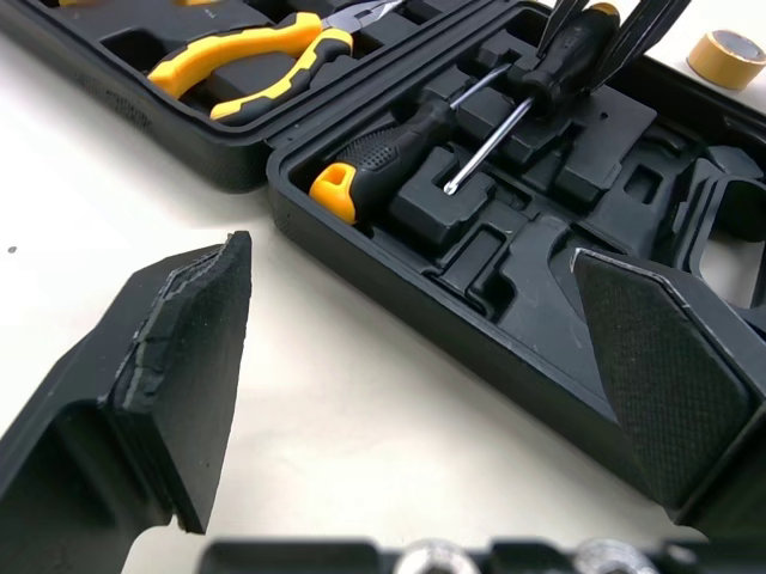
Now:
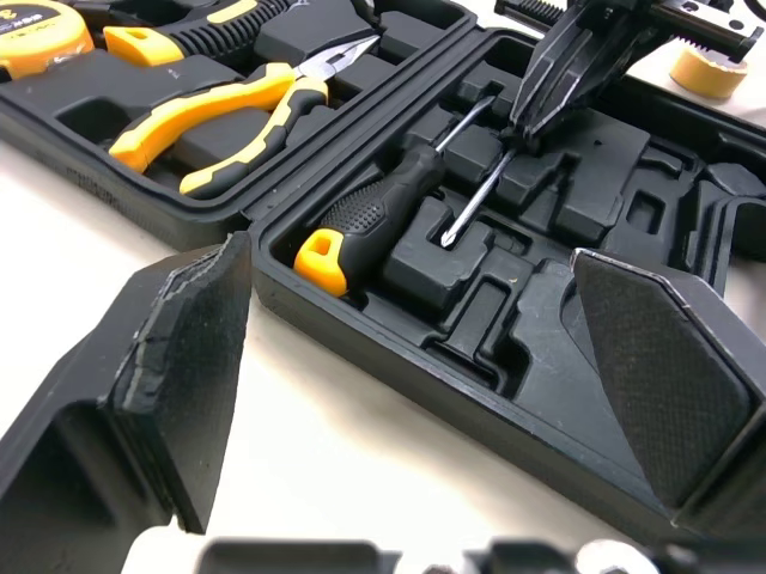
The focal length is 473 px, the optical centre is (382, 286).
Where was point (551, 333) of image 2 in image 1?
[537, 273]
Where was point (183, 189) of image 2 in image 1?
[214, 116]
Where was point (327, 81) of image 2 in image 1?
[352, 34]
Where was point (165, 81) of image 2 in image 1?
[202, 20]
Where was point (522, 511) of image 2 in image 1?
[494, 425]
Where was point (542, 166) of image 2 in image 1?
[548, 131]
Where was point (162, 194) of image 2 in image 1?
[194, 118]
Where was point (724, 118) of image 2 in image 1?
[731, 104]
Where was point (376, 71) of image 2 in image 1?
[400, 28]
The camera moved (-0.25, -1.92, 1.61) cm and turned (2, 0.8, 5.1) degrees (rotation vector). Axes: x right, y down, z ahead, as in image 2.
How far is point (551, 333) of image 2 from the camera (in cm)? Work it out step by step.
In image 1: (537, 273)
Lens distortion: small
With the camera's turn undone = (537, 273) rotated by (-2, -0.8, -5.1) degrees = (529, 276)
Parallax in y = 276 - 333 = -57 px
Pixels from centre = 276 - 286 = -10 px
Depth = (focal length * move down - pixels from centre * move ahead) / parallax = (473 * (-1.92) - (-10) * 1.61) / (-57) = (-908.16 - (-16.1)) / (-57) = -892.06 / (-57) = 15.7 cm
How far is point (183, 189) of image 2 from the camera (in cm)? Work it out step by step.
In image 1: (214, 116)
Lens distortion: small
With the camera's turn undone = (214, 116) rotated by (-2, -0.8, -5.1) degrees = (195, 149)
Parallax in y = 149 - 189 = -40 px
Pixels from centre = 149 - 286 = -137 px
Depth = (focal length * move down - pixels from centre * move ahead) / parallax = (473 * (-1.92) - (-137) * 1.61) / (-40) = (-908.16 - (-220.57)) / (-40) = -687.59 / (-40) = 17.2 cm
